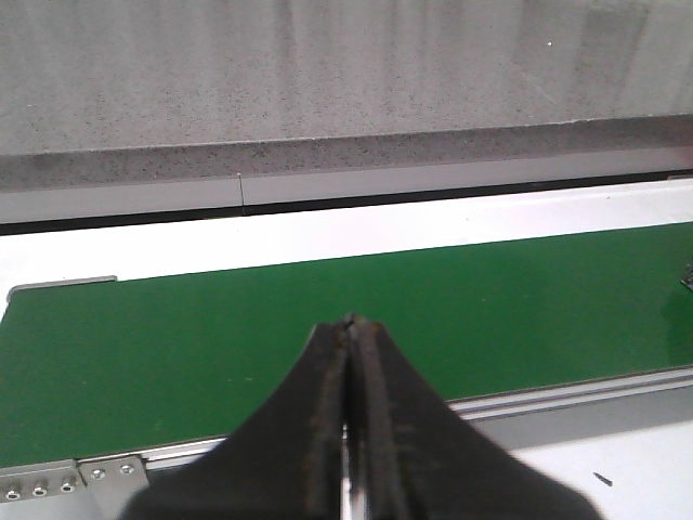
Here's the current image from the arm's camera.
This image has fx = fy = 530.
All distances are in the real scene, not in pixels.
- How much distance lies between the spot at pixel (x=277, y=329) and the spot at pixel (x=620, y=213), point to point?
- 45.0cm.
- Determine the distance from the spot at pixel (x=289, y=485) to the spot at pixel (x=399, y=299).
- 35.3cm.
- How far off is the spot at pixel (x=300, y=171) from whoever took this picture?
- 58.0cm.
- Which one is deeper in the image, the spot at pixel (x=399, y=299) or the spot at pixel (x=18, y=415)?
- The spot at pixel (x=399, y=299).
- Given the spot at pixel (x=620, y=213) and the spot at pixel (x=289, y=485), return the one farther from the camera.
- The spot at pixel (x=620, y=213).
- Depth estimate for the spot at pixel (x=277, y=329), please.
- 38.2cm.
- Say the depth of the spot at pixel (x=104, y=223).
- 58.8cm.
